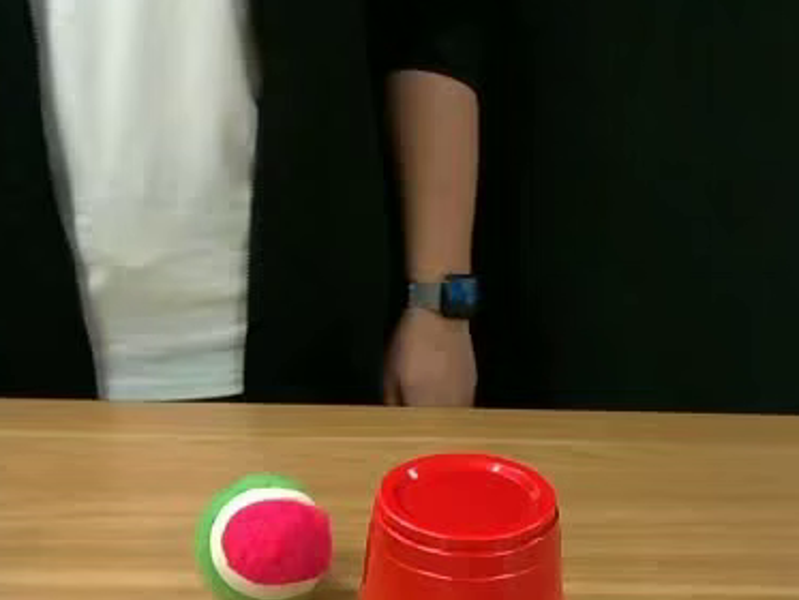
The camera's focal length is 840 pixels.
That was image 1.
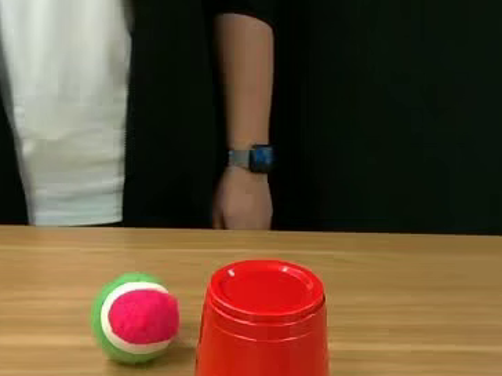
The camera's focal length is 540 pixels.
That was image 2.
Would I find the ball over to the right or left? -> left
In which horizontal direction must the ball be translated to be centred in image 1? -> right
